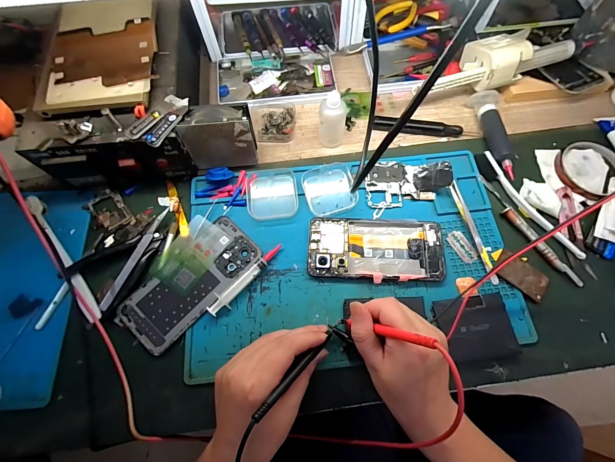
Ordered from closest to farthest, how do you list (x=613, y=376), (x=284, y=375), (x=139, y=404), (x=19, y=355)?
(x=284, y=375), (x=139, y=404), (x=19, y=355), (x=613, y=376)

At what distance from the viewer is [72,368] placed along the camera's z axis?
1.036 ft

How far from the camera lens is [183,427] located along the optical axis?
305 millimetres

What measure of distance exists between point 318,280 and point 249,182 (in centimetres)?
15.2

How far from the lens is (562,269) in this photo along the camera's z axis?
34.3 centimetres

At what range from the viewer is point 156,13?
0.363m

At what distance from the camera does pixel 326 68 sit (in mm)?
462

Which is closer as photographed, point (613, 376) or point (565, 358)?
point (565, 358)

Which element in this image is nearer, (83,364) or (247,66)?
(83,364)

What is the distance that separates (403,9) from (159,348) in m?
0.587

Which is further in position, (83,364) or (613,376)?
(613,376)

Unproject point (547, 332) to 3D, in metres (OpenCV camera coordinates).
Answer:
(0.260, 0.110, 0.319)

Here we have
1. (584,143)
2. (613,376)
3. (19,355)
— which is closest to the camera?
(19,355)

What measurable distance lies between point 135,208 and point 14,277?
0.562 ft

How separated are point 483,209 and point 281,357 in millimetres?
302

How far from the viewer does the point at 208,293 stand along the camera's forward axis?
0.340 meters

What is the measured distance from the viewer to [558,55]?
40.8 cm

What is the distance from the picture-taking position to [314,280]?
1.140 ft

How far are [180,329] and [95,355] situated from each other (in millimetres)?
89

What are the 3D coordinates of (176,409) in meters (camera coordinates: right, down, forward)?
(-0.131, 0.179, 0.304)

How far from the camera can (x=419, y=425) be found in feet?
0.838

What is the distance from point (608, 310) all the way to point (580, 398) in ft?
3.206

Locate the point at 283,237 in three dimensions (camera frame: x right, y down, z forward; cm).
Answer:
(-2.9, 0.9, 36.6)
